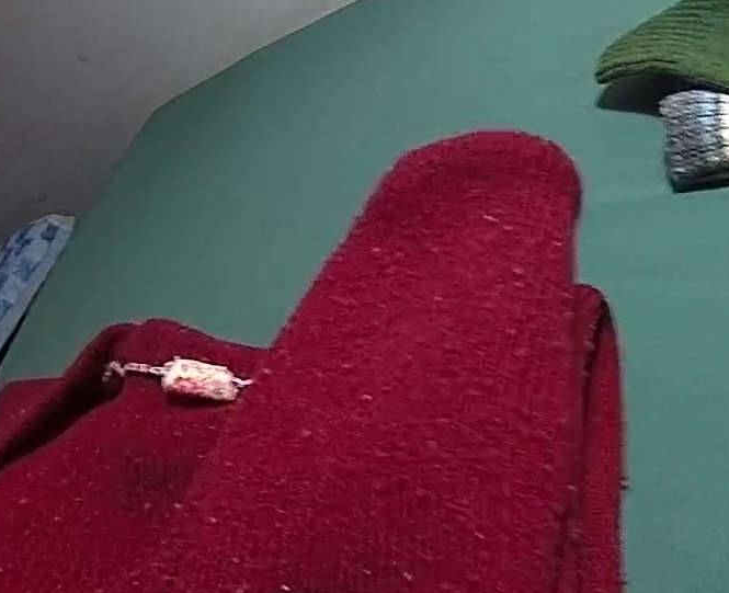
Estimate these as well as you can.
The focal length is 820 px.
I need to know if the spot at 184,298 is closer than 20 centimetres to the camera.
No
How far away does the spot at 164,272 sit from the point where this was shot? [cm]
It's 43.5 centimetres away.
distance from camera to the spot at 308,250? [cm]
35.5 centimetres, roughly.
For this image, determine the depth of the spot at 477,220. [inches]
The camera is 6.9 inches from the spot at 477,220.
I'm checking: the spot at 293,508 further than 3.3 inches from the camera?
Yes
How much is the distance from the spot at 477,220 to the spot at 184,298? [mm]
Approximately 253 millimetres.
